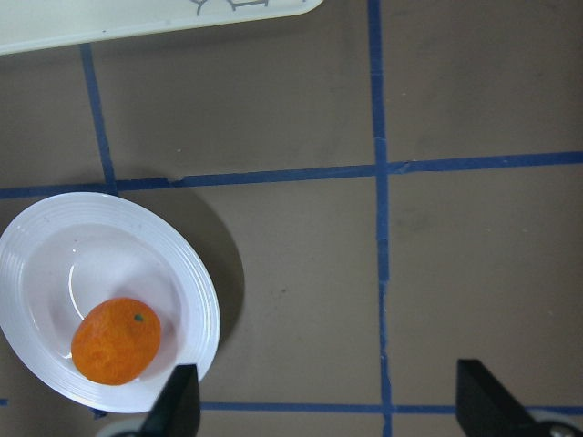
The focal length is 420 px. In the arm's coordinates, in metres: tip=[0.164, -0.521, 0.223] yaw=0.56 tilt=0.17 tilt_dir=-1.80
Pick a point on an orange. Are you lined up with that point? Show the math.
Orange: pixel (116, 340)
Spot straight below the gripper: (338, 230)
Offset right in the picture ≈ -0.190 m
Offset up in the picture ≈ -0.087 m
Picture right, in the arm's axes = (cos(yaw), sin(yaw)) = (cos(0.56), sin(0.56)) = (0.847, 0.531)
Picture up, in the arm's axes = (-sin(yaw), cos(yaw)) = (-0.531, 0.847)
Move = offset right × picture right + offset up × picture up = -0.190 × (0.847, 0.531) + (-0.087) × (-0.531, 0.847) = (-0.115, -0.175) m
New position = tip + move = (0.164, -0.521) + (-0.115, -0.175) = (0.049, -0.696) m
Distance to move = √((-0.115)² + (-0.175)²) = 0.209 m
Lined up (within 0.02 m)? 0.209 ≥ 0.02, so no
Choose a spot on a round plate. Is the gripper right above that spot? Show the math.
Round plate: pixel (77, 250)
Spot straight below the gripper: (338, 230)
Offset right in the picture ≈ -0.244 m
Offset up in the picture ≈ -0.019 m
Picture right, in the arm's axes = (cos(yaw), sin(yaw)) = (cos(0.56), sin(0.56)) = (0.847, 0.531)
Picture up, in the arm's axes = (-sin(yaw), cos(yaw)) = (-0.531, 0.847)
Move = offset right × picture right + offset up × picture up = -0.244 × (0.847, 0.531) + (-0.019) × (-0.531, 0.847) = (-0.197, -0.146) m
New position = tip + move = (0.164, -0.521) + (-0.197, -0.146) = (-0.033, -0.667) m
Distance to move = √((-0.197)² + (-0.146)²) = 0.245 m
Lined up (within 0.02 m)? 0.245 ≥ 0.02, so no
